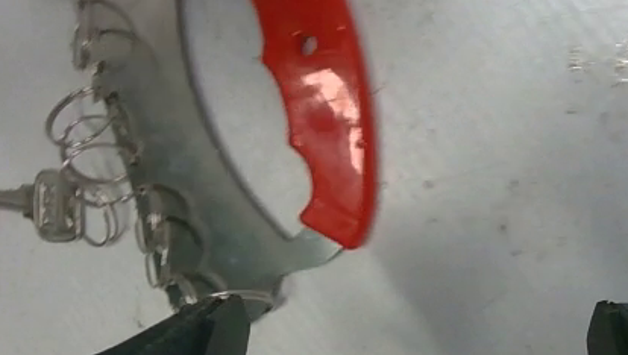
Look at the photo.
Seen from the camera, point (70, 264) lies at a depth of 24.9cm.
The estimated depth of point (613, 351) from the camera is 12.1cm.
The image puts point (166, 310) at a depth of 23.2cm.
